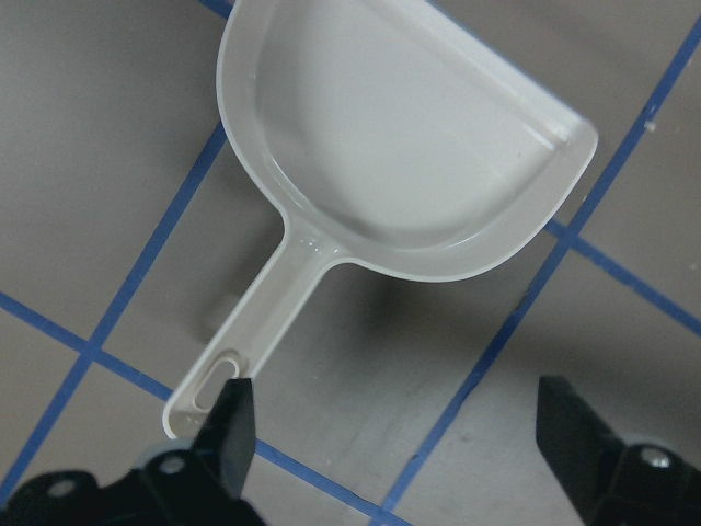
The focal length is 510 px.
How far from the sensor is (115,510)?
0.296 feet

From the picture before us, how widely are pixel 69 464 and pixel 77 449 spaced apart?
12 millimetres

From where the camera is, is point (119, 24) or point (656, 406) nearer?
point (119, 24)

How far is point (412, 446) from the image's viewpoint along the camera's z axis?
0.367 metres

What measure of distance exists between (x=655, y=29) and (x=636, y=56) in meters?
0.022

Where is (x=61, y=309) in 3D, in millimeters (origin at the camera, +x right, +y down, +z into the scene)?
(-196, 32, 338)

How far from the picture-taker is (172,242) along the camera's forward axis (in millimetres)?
338

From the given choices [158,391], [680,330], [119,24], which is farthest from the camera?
[680,330]

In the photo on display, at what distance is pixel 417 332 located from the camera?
358mm

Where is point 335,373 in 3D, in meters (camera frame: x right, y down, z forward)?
(-0.016, 0.078, 0.357)

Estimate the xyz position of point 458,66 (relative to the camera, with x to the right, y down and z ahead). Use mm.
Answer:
(65, -129, 337)

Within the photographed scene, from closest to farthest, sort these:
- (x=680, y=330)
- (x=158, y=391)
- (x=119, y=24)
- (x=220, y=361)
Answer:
(x=220, y=361)
(x=119, y=24)
(x=158, y=391)
(x=680, y=330)

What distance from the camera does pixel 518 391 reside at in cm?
36.8

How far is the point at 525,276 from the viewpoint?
0.359 meters

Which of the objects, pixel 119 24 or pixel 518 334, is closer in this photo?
pixel 119 24

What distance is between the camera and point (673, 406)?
37.9cm

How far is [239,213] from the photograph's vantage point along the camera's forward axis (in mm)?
339

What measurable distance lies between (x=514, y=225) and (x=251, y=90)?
0.194 metres

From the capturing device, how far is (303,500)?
36.6 centimetres

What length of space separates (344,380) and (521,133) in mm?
208

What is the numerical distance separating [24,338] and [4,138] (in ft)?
0.425

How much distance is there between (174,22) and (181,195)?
109 mm
